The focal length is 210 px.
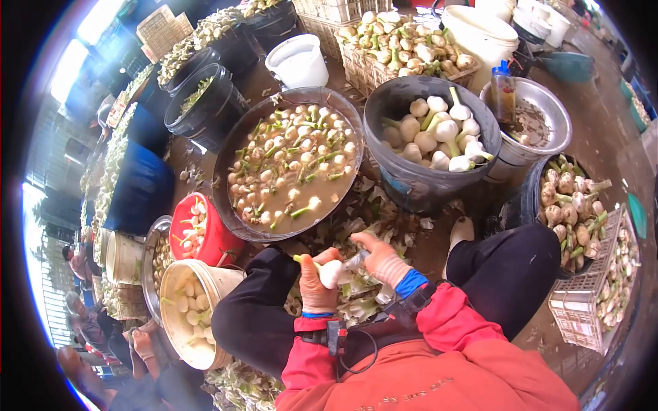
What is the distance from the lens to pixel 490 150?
0.43 meters

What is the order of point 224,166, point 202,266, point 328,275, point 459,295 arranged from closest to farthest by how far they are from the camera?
point 459,295 < point 328,275 < point 202,266 < point 224,166

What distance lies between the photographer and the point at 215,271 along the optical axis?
0.47 meters

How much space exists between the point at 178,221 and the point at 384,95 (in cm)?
87.2

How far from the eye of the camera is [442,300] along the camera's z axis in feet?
1.01

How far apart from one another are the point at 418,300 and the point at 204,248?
0.63 metres

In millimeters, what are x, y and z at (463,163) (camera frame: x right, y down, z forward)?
(273, -114, 444)

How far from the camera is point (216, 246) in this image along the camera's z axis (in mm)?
629

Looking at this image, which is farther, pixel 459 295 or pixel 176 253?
pixel 176 253

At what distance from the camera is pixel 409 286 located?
34.8 cm

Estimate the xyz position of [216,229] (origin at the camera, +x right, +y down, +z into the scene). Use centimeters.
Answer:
(-45.1, 6.2, 62.5)

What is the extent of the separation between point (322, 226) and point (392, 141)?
37.9cm

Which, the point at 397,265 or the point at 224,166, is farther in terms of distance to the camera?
the point at 224,166

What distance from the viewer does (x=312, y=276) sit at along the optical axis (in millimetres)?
379

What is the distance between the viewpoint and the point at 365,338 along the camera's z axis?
39.7cm

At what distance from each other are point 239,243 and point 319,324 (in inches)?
20.38

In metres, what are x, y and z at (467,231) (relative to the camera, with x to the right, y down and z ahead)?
(0.392, 0.064, 0.621)

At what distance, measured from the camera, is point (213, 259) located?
2.016 feet

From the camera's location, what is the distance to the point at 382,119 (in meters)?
0.57

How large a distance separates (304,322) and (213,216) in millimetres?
500

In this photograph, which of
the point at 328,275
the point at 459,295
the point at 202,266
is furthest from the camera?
the point at 202,266

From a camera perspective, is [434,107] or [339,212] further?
[339,212]

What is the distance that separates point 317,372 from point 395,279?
8.79 inches
